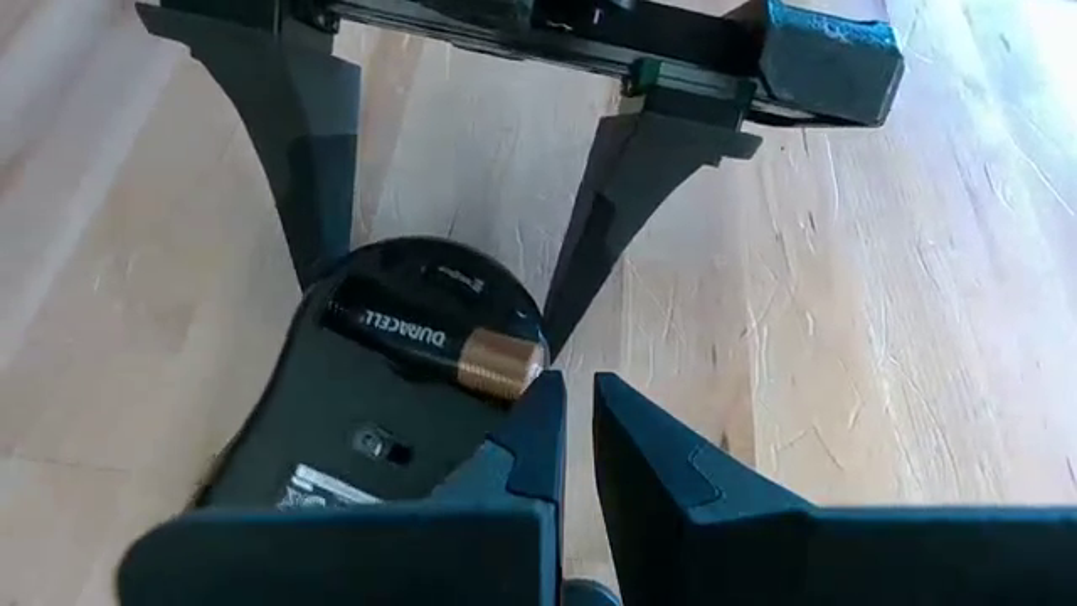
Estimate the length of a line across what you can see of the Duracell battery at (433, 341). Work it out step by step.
Actual size ~ 1.5 cm
Opposite edges: (422, 371), (444, 313)
Size in the image = sqrt((444 - 422)**2 + (371 - 313)**2) = 62 px
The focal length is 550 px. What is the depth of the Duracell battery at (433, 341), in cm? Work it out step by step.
Distance from the camera = focal length * actual size / size in the image = 550 * 1.5 / 62 = 13.3 cm
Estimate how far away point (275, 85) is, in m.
0.12
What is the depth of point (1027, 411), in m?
0.18
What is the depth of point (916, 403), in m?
0.18
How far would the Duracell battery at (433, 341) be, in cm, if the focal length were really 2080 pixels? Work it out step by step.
Distance from the camera = focal length * actual size / size in the image = 2080 * 1.5 / 62 = 50.3 cm
